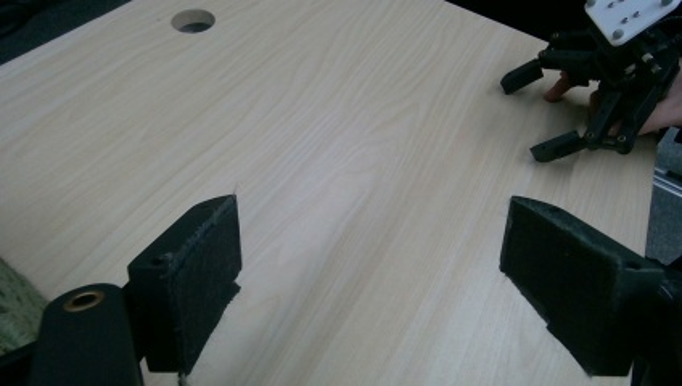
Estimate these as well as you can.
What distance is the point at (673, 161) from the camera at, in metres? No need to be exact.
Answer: 1.25 metres.
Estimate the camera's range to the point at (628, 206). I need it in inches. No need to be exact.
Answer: 13 inches.
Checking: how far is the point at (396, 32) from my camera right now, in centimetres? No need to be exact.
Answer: 43 centimetres.
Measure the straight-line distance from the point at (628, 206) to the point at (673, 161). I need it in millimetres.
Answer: 1323 millimetres.
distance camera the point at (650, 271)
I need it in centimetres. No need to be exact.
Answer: 6 centimetres.
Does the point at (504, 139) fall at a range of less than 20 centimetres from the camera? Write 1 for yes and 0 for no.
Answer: 0
